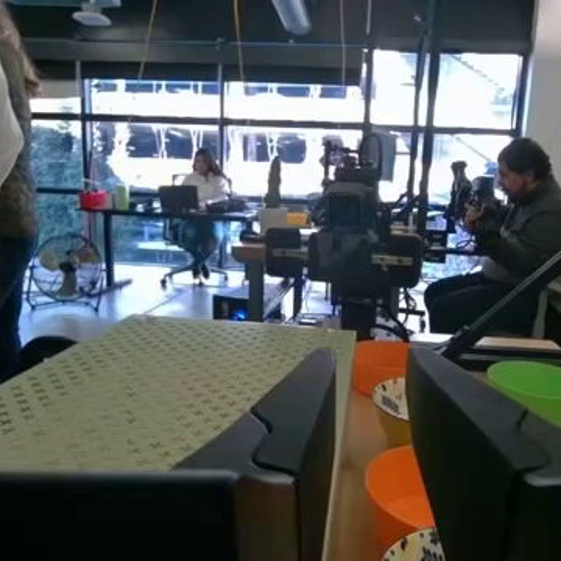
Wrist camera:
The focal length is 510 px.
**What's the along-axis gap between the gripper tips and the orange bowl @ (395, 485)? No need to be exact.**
About 0.25 meters.

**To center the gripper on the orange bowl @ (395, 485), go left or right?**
Right.

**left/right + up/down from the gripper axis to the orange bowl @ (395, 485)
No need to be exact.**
Right: 0.05 meters / down: 0.25 meters.

